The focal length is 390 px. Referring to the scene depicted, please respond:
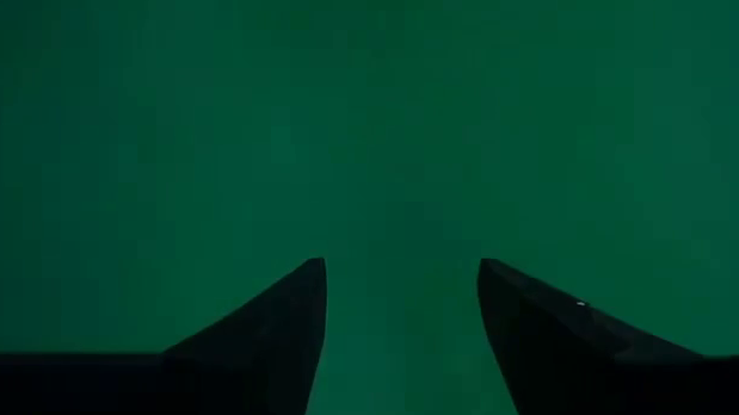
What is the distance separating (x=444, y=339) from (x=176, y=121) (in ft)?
0.61

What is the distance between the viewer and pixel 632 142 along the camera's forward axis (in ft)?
0.69

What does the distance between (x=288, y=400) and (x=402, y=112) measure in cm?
16.6

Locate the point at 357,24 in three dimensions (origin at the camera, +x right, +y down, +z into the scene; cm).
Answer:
(-0.6, -9.9, 20.9)

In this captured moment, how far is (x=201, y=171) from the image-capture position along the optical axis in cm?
20.9

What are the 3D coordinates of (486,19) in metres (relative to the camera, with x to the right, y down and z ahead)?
(0.063, -0.102, 0.209)

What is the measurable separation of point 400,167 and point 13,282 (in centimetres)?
22.2

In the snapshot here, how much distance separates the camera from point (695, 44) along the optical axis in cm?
20.9

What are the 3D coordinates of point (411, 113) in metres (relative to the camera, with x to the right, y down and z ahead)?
(0.022, -0.050, 0.209)

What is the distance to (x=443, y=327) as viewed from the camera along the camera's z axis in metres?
0.21

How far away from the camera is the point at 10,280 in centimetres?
21.1

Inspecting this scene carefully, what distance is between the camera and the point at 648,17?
209 mm

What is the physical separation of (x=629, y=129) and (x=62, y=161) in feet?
1.02

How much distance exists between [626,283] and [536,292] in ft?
0.54

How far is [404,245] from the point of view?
20.9 centimetres

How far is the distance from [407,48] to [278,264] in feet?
0.45

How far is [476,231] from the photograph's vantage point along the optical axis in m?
0.21

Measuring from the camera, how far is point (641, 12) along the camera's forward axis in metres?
0.21
